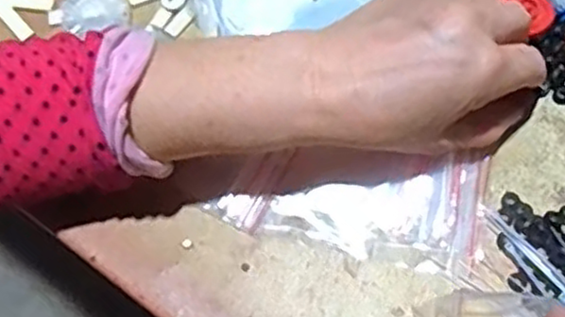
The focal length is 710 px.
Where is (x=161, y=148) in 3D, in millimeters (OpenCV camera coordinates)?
(-55, -4, 330)

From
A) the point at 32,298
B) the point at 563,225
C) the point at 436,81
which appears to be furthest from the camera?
the point at 32,298

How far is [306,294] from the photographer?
359mm

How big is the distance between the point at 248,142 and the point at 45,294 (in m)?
0.851

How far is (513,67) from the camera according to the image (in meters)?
0.323

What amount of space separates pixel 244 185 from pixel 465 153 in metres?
0.121

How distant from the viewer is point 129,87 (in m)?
0.317

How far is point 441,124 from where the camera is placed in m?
0.332

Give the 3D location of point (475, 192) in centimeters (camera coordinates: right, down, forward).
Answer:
(10.4, 1.9, 37.4)

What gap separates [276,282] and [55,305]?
800 mm

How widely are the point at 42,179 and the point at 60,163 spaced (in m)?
0.013

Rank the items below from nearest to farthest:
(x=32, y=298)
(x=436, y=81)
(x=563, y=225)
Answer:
(x=436, y=81), (x=563, y=225), (x=32, y=298)

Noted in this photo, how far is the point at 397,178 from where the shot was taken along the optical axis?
377 millimetres

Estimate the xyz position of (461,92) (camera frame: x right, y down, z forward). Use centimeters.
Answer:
(8.3, -3.0, 32.0)

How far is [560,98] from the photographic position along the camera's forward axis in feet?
1.287

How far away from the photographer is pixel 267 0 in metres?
0.431

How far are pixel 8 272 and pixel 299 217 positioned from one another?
0.885 metres

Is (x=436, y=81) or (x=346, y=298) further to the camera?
(x=346, y=298)

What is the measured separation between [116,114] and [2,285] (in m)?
0.915

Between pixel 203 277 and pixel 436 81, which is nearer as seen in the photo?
pixel 436 81

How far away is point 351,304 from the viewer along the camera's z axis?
0.355 metres

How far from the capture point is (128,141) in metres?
0.322

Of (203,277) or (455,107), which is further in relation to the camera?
(203,277)
